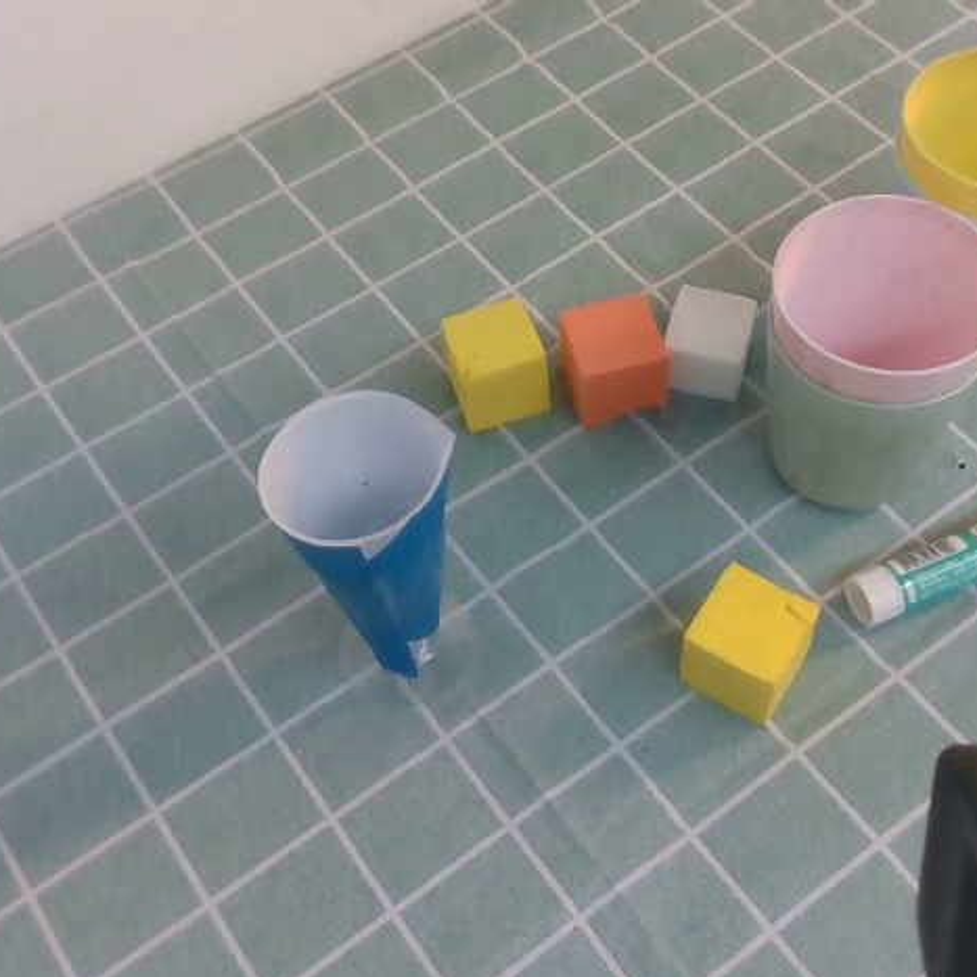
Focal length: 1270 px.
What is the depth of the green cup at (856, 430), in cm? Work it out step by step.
True size ≈ 6.1 cm
Edges: (769, 408), (935, 451)
Size in pixels = sqrt((935 - 769)^2 + (451 - 408)^2) = 171 px
Depth = focal length * true size / size in pixels = 1270 * 6.1 / 171 = 45.3 cm
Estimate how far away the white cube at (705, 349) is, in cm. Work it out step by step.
True size ≈ 4.2 cm
Edges: (697, 394), (717, 292)
Size in pixels = sqrt((717 - 697)^2 + (394 - 292)^2) = 104 px
Depth = focal length * true size / size in pixels = 1270 * 4.2 / 104 = 51.3 cm
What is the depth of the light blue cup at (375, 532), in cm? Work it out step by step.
True size ≈ 5.2 cm
Edges: (275, 525), (444, 538)
Size in pixels = sqrt((444 - 275)^2 + (538 - 525)^2) = 169 px
Depth = focal length * true size / size in pixels = 1270 * 5.2 / 169 = 39.1 cm
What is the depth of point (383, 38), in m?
0.65
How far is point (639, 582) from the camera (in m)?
0.48
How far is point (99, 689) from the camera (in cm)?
46.9
